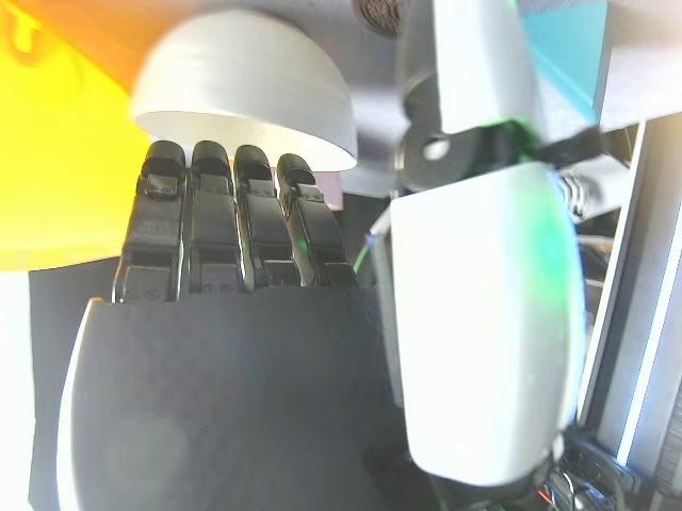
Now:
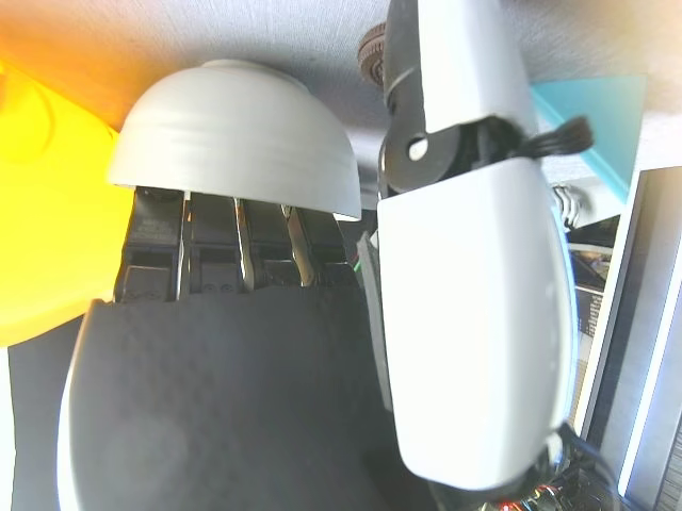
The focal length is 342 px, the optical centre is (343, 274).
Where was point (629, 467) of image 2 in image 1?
[629, 437]
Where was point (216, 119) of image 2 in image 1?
[226, 49]
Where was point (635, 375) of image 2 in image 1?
[636, 345]
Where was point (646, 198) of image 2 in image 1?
[648, 167]
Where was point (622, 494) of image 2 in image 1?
[623, 464]
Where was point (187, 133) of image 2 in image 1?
[201, 61]
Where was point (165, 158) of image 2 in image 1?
[182, 81]
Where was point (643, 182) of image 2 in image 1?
[644, 156]
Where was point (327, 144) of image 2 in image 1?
[324, 78]
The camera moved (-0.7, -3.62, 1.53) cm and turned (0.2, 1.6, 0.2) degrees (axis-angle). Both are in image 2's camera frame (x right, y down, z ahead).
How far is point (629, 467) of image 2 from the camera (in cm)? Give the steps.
Match in image 1: (629, 437)
Lens distortion: too large to triangulate
Estimated depth ≈ 38.7 cm
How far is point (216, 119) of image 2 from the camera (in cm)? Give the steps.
Match in image 1: (226, 49)
Lens distortion: too large to triangulate
Estimated depth ≈ 11.8 cm
